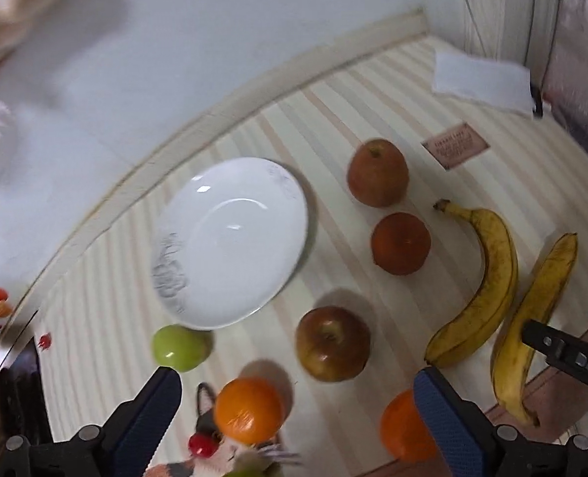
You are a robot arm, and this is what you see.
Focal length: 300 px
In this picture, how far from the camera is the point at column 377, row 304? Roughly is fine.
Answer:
The camera is 12 inches from the point at column 377, row 304.
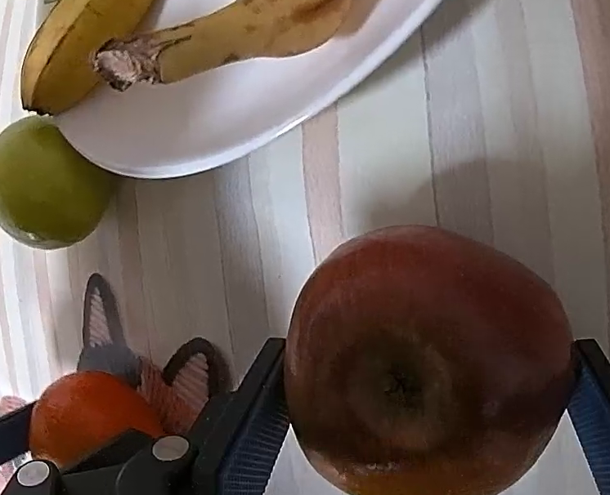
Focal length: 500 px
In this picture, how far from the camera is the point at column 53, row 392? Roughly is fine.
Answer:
The camera is 7 inches from the point at column 53, row 392.
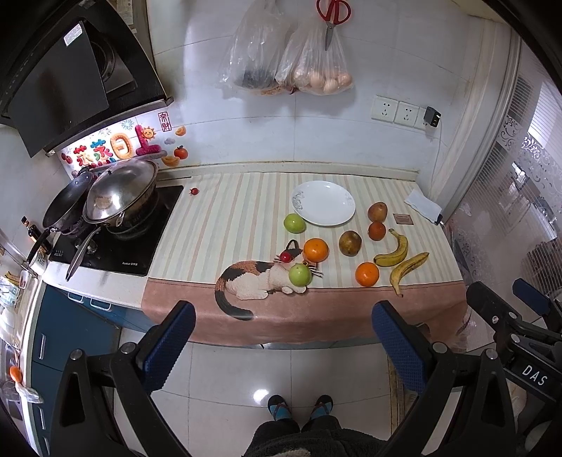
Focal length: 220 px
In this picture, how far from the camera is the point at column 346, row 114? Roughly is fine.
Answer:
The camera is 24 inches from the point at column 346, row 114.
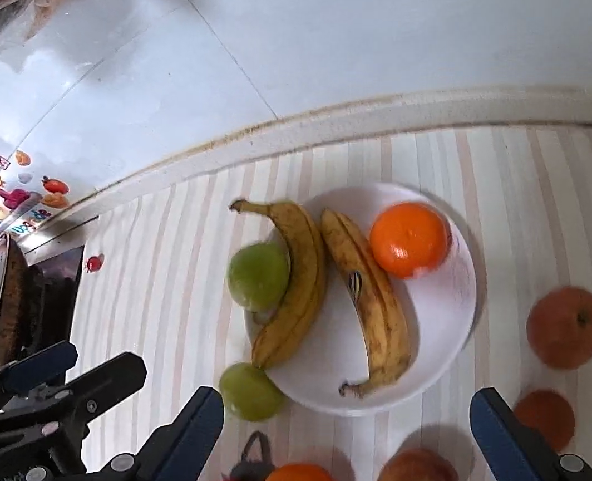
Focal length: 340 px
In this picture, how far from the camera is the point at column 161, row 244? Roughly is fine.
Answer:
The camera is 18 inches from the point at column 161, row 244.
